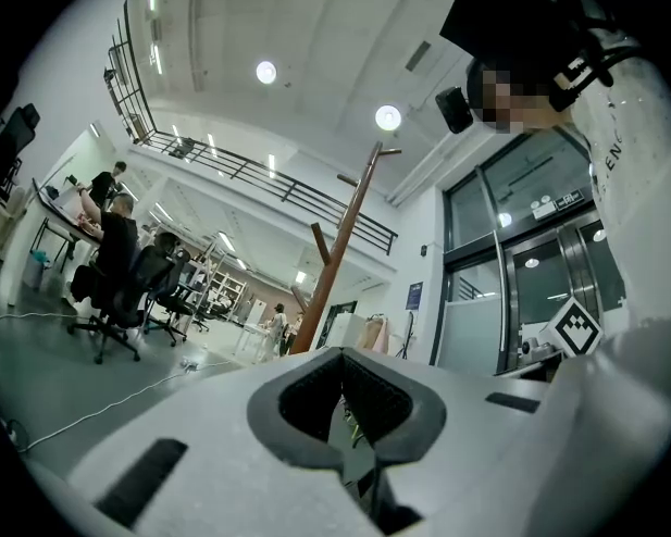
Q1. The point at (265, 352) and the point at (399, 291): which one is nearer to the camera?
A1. The point at (399, 291)

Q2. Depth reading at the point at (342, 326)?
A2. 3.38 meters

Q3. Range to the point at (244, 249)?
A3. 4.82 meters

